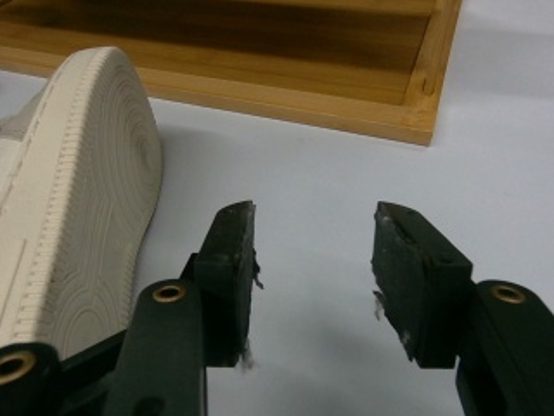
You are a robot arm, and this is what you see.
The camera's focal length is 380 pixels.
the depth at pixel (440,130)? 21.7 centimetres.
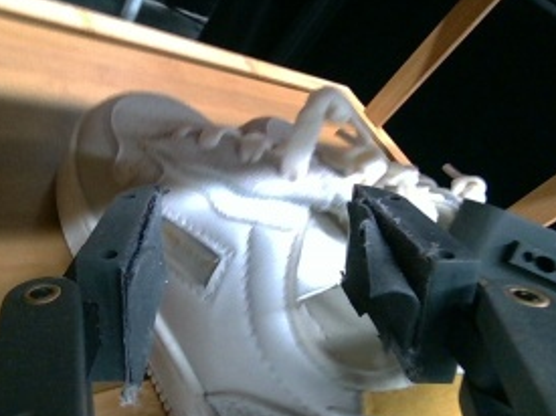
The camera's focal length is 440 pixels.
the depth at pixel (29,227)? 13.5 centimetres.
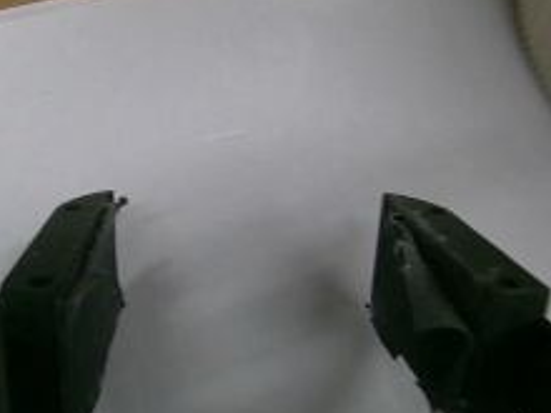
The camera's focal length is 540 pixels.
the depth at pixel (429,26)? 16.5 centimetres.
